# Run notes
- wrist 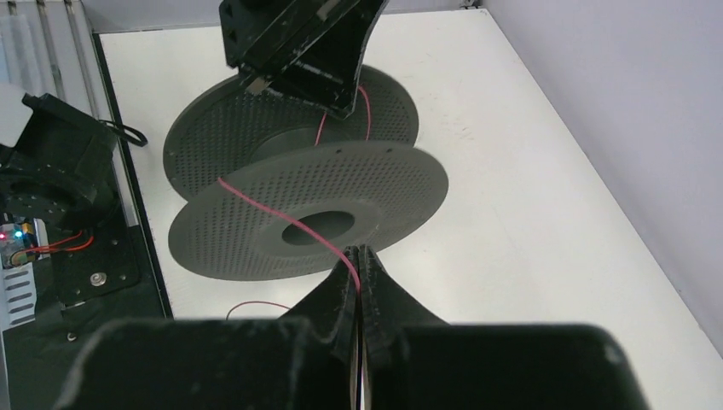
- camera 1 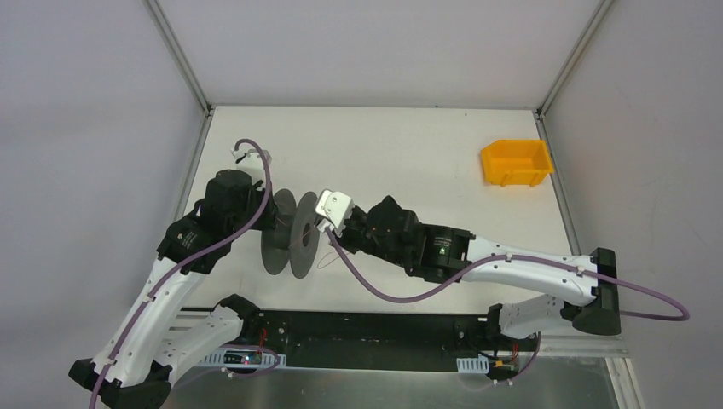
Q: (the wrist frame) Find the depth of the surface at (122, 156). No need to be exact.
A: Estimated at 17 inches.
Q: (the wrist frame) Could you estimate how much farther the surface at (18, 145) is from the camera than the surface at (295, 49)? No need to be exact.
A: The surface at (18, 145) is 4 inches farther back.
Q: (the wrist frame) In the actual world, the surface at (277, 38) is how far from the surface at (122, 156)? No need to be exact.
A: My estimate is 15 inches.
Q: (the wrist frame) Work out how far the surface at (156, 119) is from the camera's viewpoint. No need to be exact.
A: That's 18 inches.
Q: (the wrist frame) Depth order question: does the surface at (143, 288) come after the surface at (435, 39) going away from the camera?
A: no
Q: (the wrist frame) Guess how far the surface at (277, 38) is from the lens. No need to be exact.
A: Around 6 inches.
